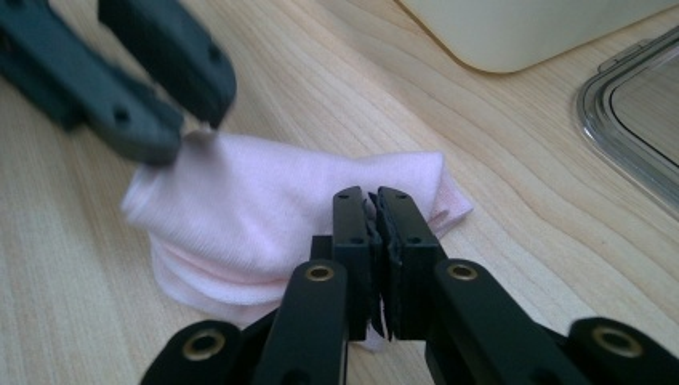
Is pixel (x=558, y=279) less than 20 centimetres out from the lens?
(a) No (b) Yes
(b) Yes
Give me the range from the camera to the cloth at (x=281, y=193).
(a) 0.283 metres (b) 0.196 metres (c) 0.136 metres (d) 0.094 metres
(d) 0.094 metres
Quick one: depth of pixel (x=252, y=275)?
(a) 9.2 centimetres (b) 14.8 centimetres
(a) 9.2 centimetres
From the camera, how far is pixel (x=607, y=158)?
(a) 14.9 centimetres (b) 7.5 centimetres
(a) 14.9 centimetres
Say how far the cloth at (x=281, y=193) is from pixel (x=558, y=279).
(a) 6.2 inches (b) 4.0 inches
(b) 4.0 inches
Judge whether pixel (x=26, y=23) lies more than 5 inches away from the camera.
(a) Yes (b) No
(b) No
